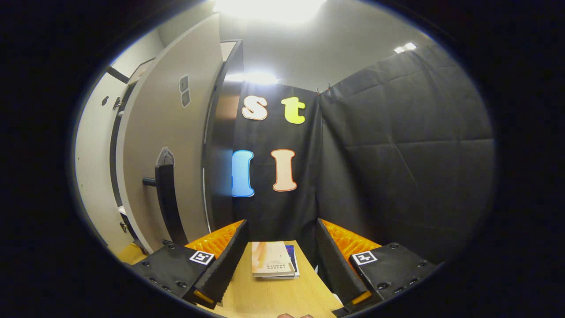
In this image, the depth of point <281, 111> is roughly 40.3 inches.
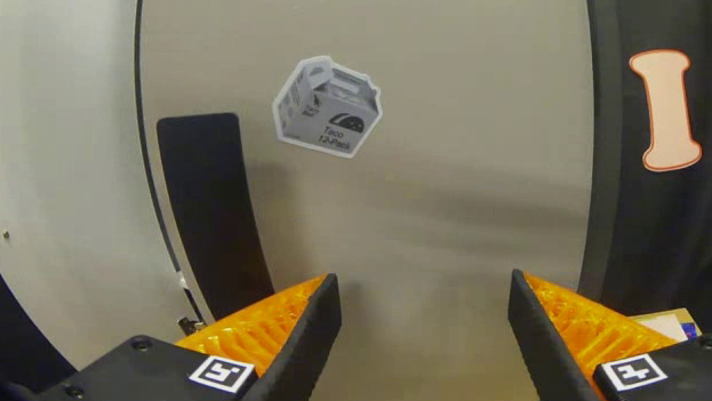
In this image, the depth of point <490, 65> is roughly 7.7 inches.
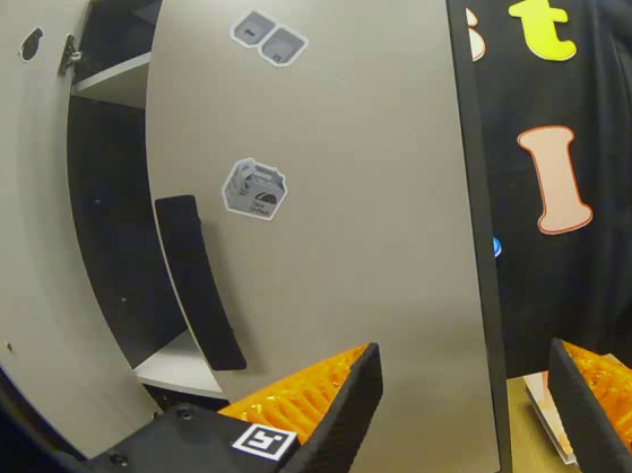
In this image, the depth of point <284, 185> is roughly 11.1 inches.
